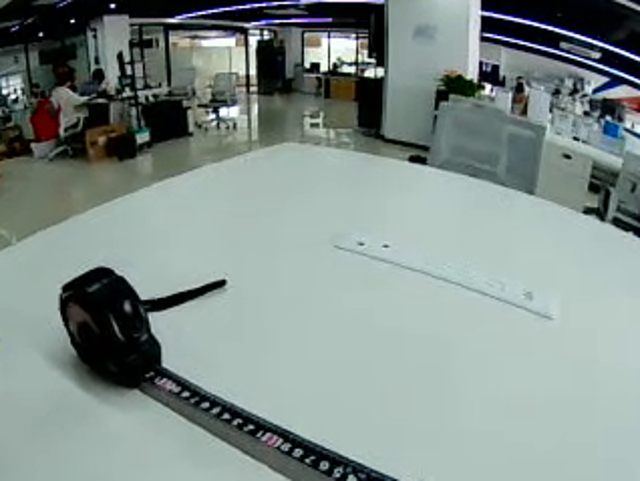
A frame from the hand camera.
depth order the surface at (107,157) vs the surface at (345,75) - farther: the surface at (345,75)
the surface at (433,218) depth value: 0.705 metres
sensor-to-surface at (170,214) distance: 0.650 metres
